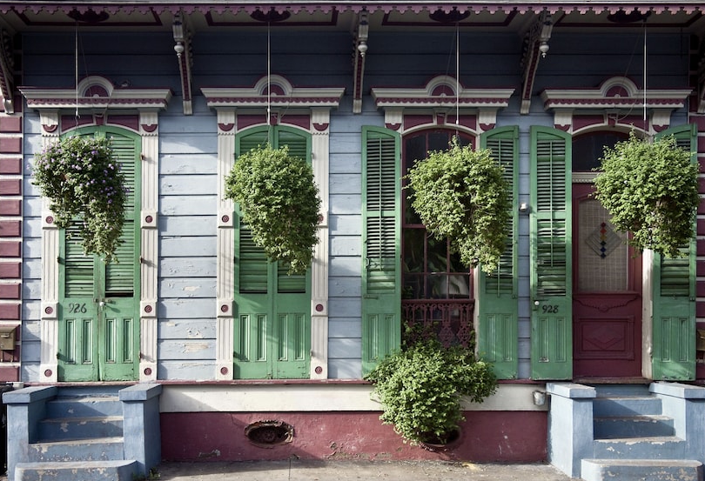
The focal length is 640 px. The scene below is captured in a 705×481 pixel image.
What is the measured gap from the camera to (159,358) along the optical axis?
767 cm

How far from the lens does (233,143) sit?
777 centimetres

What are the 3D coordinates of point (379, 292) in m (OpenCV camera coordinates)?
(0.32, 0.63, 7.71)

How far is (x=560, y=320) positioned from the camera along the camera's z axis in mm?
7764

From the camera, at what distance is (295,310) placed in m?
7.70

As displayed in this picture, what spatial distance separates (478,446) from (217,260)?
12.6ft

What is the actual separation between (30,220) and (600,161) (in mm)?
6981

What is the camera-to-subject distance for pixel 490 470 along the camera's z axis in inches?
289

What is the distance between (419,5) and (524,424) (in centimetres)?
503

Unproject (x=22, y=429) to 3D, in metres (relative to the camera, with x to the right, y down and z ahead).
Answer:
(-3.58, 2.05, 6.98)

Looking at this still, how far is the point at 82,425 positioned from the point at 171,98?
3.95 metres

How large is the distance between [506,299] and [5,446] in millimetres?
6069

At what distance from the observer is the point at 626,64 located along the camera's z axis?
794 centimetres

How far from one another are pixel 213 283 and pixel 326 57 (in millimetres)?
3064

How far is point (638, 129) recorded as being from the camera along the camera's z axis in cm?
775

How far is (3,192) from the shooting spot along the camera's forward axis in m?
7.65

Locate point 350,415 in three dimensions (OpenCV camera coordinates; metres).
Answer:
(-0.03, 2.10, 7.71)

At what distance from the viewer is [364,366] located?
7681 millimetres
